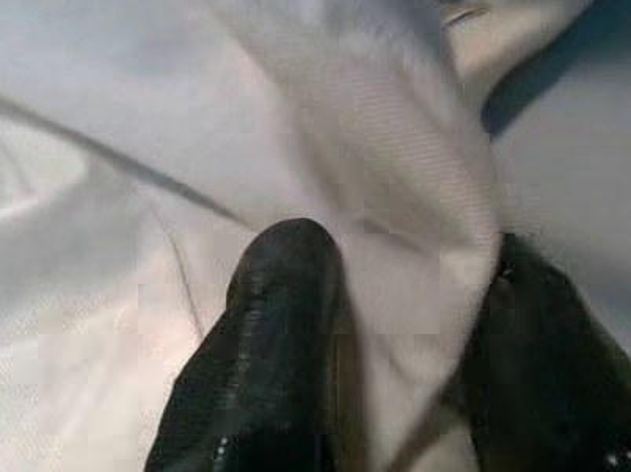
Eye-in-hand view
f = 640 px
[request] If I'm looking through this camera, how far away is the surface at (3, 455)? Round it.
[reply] 10 centimeters
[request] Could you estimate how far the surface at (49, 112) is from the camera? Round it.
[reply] 11 centimeters
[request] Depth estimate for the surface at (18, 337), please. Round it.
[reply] 11 centimeters
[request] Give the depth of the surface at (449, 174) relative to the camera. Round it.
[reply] 8 centimeters
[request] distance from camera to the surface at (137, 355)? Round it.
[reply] 11 centimeters
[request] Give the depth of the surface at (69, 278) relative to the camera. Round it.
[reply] 11 centimeters
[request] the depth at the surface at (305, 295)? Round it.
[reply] 8 centimeters
